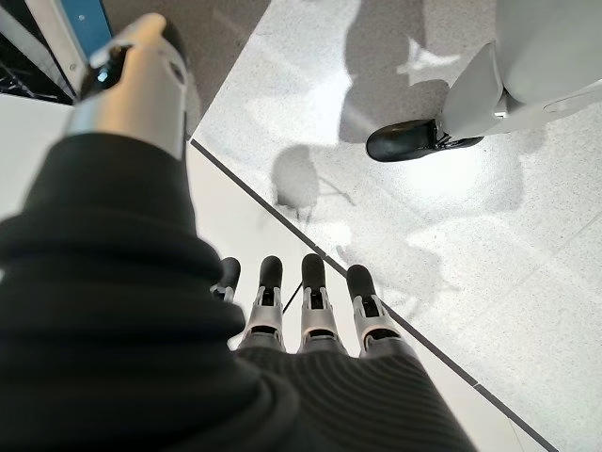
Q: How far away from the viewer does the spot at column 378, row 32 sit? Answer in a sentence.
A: The camera's distance to the spot at column 378, row 32 comes out to 0.561 metres.
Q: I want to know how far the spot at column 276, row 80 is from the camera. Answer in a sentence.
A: In this image, the depth of the spot at column 276, row 80 is roughly 0.612 metres.
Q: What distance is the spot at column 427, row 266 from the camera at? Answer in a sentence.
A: The depth at the spot at column 427, row 266 is 0.566 metres.
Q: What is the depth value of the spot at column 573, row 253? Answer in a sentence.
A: From the viewpoint of this photo, the spot at column 573, row 253 is 0.513 metres away.
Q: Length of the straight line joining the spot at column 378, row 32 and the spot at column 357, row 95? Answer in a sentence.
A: The Euclidean distance from the spot at column 378, row 32 to the spot at column 357, row 95 measures 0.114 metres.
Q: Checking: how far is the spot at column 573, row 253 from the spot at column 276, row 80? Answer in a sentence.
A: distance from the spot at column 573, row 253 to the spot at column 276, row 80 is roughly 0.612 metres
